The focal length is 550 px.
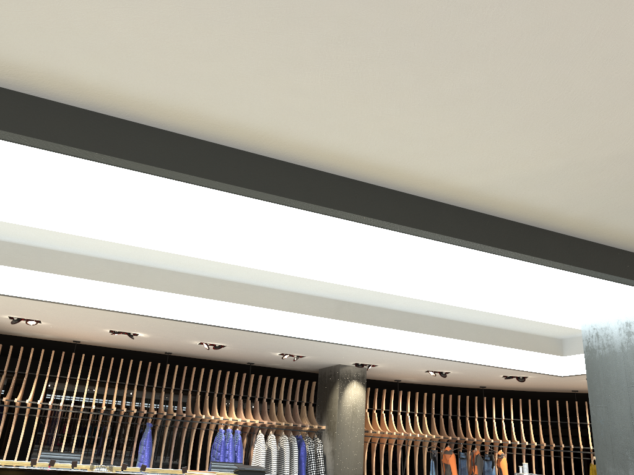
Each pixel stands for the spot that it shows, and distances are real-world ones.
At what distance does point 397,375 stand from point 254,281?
25.0 ft

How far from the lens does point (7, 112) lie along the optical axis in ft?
9.25

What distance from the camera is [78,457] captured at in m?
6.99

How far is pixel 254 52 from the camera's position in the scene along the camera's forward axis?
2.45 meters

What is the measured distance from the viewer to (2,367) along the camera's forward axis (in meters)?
15.7

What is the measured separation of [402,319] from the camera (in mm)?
6702

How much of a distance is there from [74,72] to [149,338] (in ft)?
26.5

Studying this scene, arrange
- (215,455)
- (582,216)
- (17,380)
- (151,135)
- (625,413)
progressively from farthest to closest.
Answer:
(17,380), (215,455), (625,413), (582,216), (151,135)

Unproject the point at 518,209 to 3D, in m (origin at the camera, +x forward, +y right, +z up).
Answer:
(3.80, 1.39, 0.13)

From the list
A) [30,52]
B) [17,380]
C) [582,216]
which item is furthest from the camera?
[17,380]

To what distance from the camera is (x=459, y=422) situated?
12822 mm

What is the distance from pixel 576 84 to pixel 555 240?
184cm

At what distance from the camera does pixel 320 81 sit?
2.61 m

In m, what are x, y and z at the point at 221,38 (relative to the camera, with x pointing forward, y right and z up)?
(2.38, -0.41, 0.82)

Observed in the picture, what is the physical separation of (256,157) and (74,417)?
15972mm

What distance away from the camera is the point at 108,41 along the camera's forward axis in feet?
8.04

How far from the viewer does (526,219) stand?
393cm

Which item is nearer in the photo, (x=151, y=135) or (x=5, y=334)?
(x=151, y=135)

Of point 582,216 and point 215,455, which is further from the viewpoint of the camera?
point 215,455

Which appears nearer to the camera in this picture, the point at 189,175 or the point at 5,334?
the point at 189,175

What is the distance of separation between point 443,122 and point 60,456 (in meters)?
6.59

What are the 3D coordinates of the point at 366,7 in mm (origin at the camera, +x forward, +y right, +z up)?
(2156, 193, 866)

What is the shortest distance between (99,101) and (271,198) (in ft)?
3.58
